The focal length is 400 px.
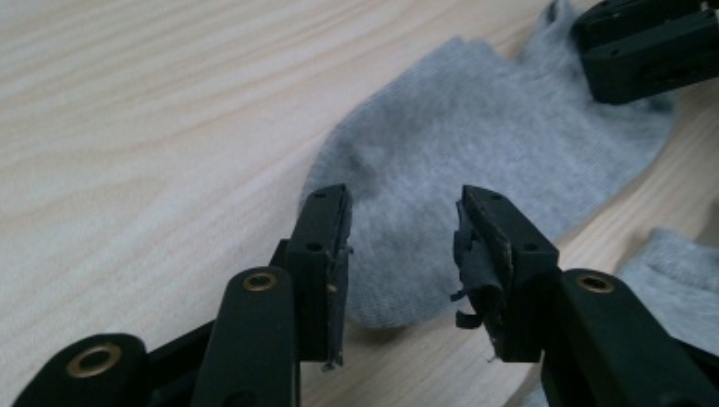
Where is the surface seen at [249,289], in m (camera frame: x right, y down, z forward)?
(-0.018, 0.014, 0.066)

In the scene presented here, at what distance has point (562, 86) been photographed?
0.154 metres

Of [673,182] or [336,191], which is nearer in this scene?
[336,191]

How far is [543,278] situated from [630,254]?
91 mm

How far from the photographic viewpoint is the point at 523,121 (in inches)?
5.74

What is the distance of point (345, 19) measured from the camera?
168mm

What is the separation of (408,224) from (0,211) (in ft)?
0.374

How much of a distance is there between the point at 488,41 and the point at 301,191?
0.110m

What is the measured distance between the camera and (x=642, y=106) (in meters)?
0.157

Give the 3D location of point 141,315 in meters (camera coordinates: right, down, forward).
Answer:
(-0.057, 0.030, 0.107)

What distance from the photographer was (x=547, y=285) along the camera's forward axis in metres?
0.069

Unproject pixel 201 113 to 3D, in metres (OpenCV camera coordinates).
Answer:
(-0.054, -0.031, 0.138)

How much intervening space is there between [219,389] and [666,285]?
13.9 cm

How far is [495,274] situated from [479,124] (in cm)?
7.8

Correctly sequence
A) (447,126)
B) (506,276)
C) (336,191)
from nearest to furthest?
(506,276)
(336,191)
(447,126)

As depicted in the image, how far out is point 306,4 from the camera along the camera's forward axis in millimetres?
169

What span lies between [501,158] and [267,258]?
8.3cm

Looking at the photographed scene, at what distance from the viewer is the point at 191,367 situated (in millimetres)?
64

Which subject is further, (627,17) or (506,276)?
(627,17)

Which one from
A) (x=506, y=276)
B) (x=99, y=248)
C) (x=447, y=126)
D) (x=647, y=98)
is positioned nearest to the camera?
(x=506, y=276)

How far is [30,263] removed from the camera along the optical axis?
110 millimetres

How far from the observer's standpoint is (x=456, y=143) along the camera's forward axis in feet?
0.439
